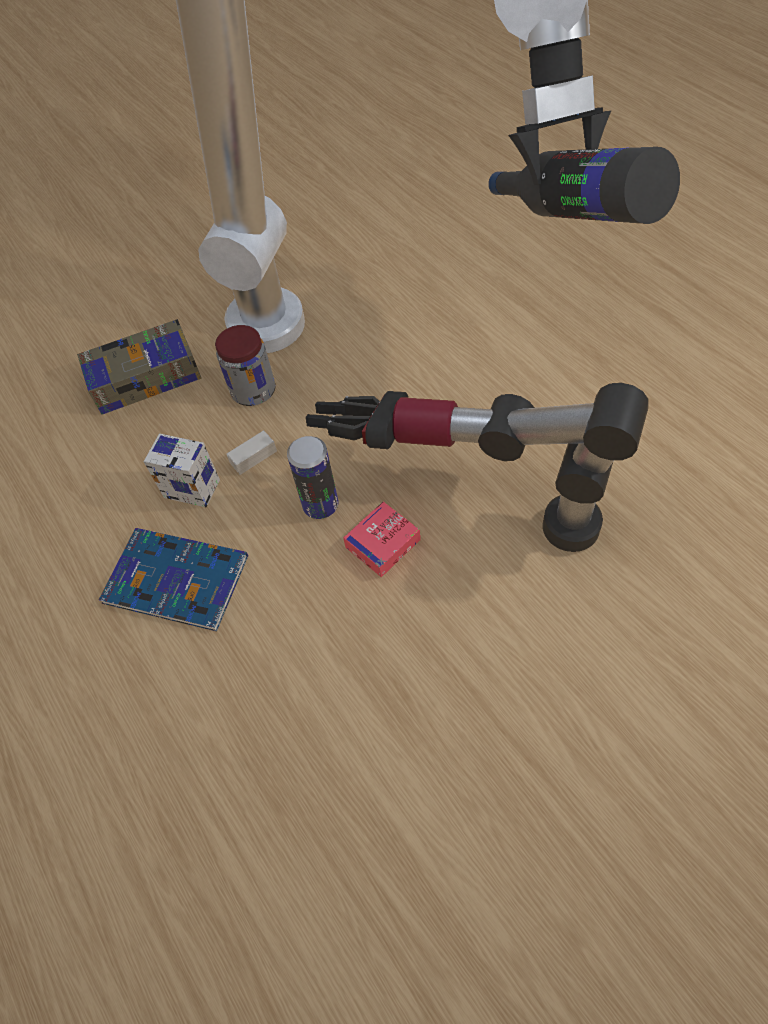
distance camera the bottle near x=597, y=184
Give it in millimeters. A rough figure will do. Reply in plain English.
Around 856 millimetres.
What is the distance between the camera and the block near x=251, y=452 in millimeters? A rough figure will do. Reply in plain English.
I'd say 1170 millimetres.
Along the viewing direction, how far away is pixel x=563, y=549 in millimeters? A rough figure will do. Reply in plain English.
Roughly 1068 millimetres from the viewpoint.
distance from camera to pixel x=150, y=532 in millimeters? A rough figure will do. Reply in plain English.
About 1125 millimetres.
